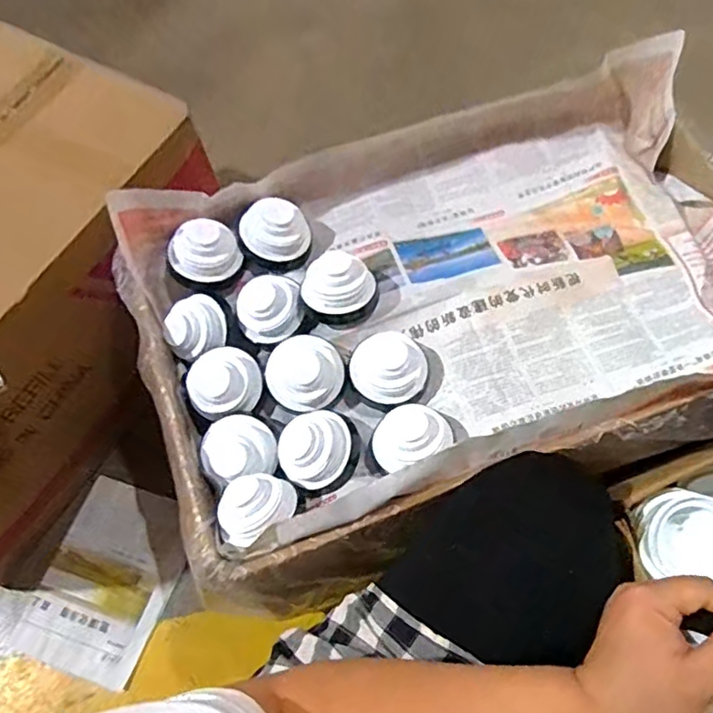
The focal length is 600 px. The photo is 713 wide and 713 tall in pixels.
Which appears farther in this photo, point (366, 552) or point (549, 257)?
point (549, 257)

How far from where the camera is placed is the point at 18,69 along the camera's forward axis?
84.2 cm

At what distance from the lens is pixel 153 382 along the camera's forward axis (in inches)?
25.65

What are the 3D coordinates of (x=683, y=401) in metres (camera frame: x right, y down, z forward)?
(0.327, 0.046, 0.570)

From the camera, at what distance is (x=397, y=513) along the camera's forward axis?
0.555 m

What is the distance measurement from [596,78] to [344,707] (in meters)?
0.766

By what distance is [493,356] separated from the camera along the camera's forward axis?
0.656 metres

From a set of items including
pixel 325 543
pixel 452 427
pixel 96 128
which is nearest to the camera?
pixel 325 543

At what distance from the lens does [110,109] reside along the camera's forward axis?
2.968 feet

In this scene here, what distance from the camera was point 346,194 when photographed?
776mm

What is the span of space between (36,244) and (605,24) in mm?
1227

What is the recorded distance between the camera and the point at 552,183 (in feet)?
2.528

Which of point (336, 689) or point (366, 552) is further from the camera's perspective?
point (366, 552)

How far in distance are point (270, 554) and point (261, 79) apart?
3.267 ft

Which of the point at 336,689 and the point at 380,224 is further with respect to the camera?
the point at 380,224

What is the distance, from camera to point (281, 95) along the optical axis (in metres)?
1.258

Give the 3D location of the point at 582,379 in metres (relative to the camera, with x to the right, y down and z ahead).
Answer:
(0.248, 0.027, 0.634)

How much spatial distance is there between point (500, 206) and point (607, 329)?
0.211m

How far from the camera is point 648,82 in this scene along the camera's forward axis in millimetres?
756

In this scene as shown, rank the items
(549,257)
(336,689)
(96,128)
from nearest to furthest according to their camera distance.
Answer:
1. (336,689)
2. (549,257)
3. (96,128)

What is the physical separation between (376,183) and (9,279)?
551 mm

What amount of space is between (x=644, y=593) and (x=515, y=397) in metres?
0.330

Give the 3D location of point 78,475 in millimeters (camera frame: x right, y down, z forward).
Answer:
(-393, 176, 880)
